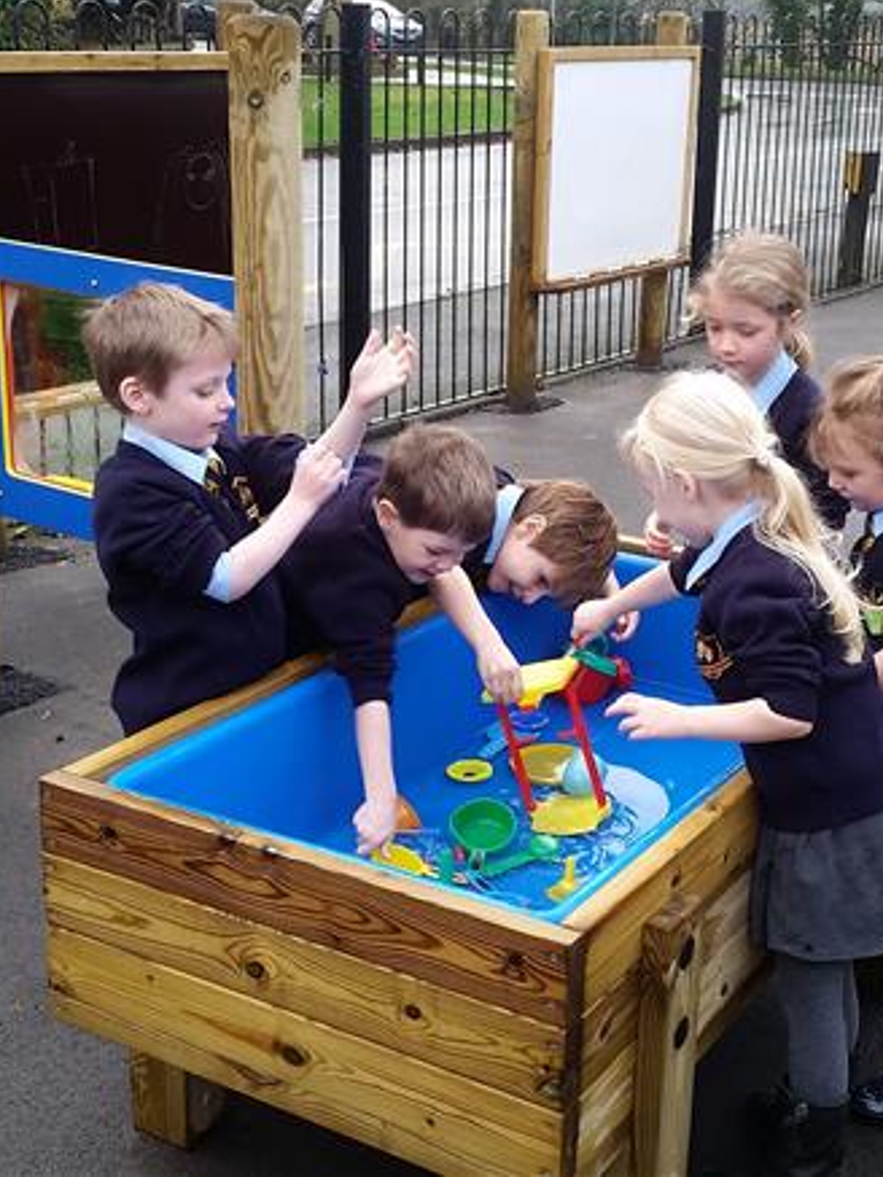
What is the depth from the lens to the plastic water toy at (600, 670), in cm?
417.2
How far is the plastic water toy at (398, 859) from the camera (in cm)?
348.9
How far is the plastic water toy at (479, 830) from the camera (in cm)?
367.4
